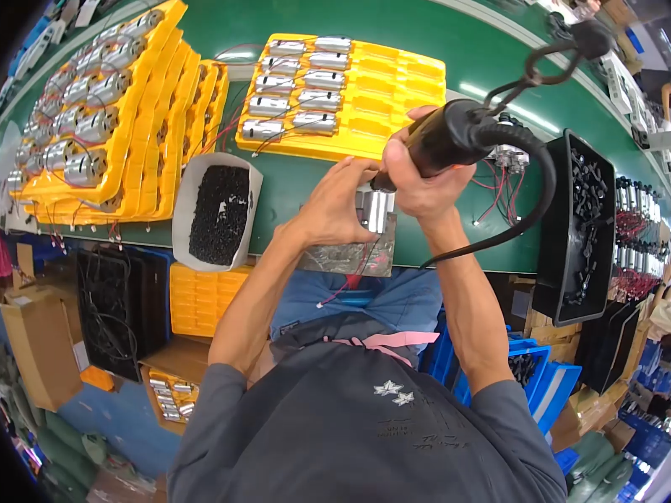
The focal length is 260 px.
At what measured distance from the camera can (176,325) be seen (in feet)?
2.393

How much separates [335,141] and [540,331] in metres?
1.007

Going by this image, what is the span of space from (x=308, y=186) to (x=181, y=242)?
210 mm

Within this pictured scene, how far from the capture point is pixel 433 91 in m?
0.364

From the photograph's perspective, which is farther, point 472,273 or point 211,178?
point 211,178

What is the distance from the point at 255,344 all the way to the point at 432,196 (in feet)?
0.936

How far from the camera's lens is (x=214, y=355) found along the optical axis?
30.4 cm

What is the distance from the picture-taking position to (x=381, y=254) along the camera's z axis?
1.262 feet

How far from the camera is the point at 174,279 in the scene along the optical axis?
2.362ft

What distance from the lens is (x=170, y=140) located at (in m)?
0.247

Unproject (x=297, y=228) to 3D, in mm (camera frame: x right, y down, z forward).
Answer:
(-47, -28, 313)

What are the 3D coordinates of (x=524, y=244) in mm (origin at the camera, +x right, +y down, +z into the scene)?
(392, -15, 431)

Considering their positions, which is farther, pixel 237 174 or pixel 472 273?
pixel 237 174

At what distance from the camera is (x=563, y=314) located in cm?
44.0

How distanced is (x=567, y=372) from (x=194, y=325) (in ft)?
5.297

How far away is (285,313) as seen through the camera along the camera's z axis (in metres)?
0.524

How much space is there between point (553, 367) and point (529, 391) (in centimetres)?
23.4

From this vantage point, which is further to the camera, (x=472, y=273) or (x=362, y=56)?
(x=362, y=56)

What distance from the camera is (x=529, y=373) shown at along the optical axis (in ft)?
2.012

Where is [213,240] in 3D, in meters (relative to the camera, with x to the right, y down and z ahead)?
(-0.182, -0.016, 0.354)

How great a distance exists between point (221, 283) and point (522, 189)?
85.8cm
